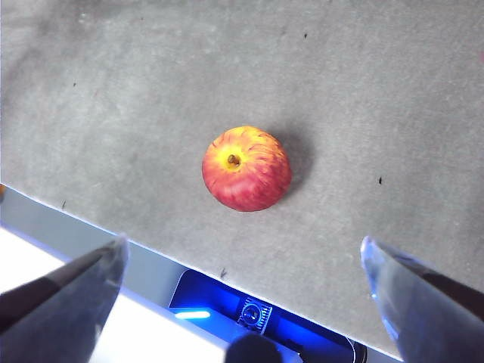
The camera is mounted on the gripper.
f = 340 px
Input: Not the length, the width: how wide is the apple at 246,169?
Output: About 2.8 in
